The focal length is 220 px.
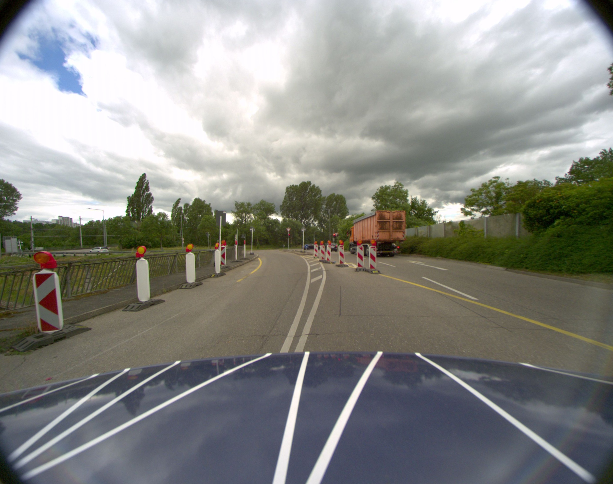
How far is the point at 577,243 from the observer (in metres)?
7.31

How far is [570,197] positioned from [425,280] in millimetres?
6939

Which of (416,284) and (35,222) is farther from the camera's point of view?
(35,222)

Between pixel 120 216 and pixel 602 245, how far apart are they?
73.4 metres

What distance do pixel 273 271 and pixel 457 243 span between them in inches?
469

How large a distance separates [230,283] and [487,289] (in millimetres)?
9219

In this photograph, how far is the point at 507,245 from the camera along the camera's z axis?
10.7 metres

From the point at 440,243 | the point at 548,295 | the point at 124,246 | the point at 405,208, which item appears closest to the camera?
the point at 548,295

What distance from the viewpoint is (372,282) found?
8.83 m

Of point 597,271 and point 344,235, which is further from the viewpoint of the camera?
point 344,235

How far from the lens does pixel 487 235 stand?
12719 millimetres

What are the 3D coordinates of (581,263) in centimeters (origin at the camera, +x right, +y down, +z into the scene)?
(882, 61, 693)

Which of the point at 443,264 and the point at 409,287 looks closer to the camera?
the point at 409,287

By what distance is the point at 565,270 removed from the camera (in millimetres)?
7136

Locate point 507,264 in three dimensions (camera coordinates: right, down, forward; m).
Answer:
(8.51, 0.84, 9.16)

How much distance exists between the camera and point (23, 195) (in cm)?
7392

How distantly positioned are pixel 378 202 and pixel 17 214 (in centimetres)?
12066

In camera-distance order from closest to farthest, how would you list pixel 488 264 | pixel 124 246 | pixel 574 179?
pixel 488 264, pixel 574 179, pixel 124 246

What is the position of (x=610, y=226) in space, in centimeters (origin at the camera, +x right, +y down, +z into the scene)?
(952, -57, 675)

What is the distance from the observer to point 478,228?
1337cm

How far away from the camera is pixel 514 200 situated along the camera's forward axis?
1111cm

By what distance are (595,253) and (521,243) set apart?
3543 mm

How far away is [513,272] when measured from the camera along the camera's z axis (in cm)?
887
